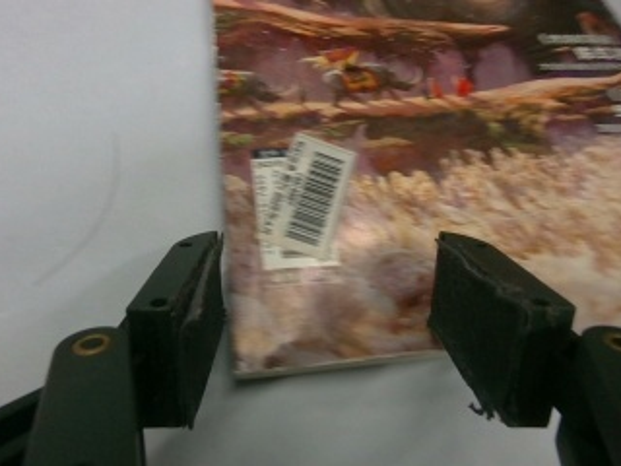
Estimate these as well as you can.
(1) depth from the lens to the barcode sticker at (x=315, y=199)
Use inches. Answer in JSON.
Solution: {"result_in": 4.2}
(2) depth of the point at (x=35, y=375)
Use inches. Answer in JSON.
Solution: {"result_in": 3.7}
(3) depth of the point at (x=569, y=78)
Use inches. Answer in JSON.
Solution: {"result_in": 6.8}
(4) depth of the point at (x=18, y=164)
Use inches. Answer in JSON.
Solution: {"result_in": 4.7}
